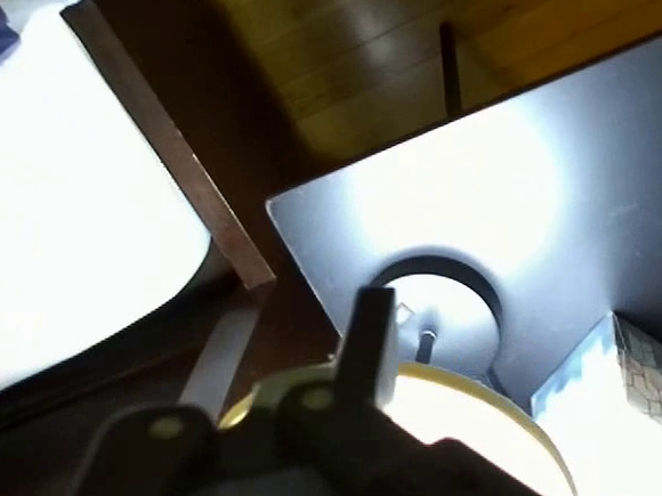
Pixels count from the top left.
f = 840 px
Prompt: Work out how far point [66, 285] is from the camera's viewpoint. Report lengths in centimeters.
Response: 86.6 centimeters

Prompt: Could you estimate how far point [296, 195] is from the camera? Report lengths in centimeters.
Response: 68.4 centimeters

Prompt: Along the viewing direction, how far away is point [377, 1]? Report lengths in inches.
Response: 50.3 inches

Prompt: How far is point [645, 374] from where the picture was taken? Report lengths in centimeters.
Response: 62.3 centimeters

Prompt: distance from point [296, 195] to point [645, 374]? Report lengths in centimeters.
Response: 31.0 centimeters

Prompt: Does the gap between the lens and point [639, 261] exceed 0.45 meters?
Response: yes

